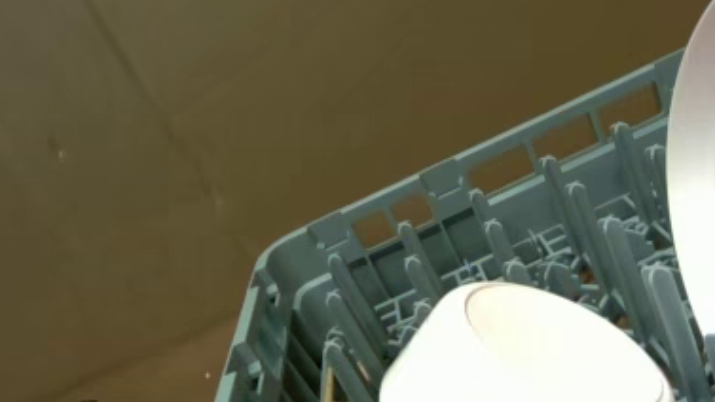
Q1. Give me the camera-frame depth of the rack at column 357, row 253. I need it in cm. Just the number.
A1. 47.5

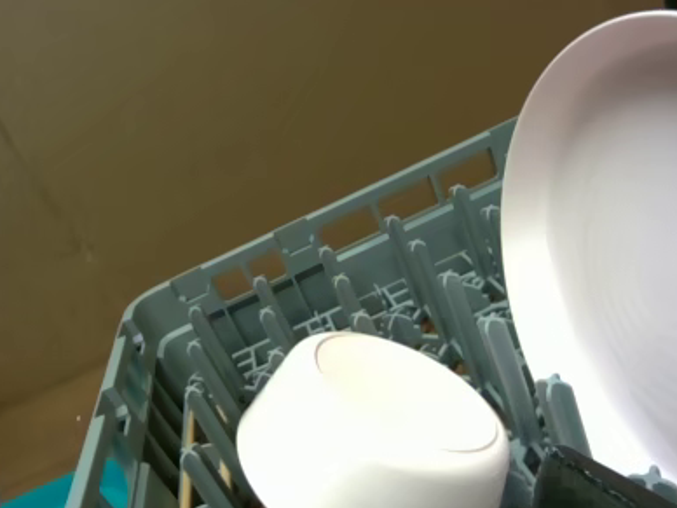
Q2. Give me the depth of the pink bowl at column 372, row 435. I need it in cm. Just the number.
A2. 20.8

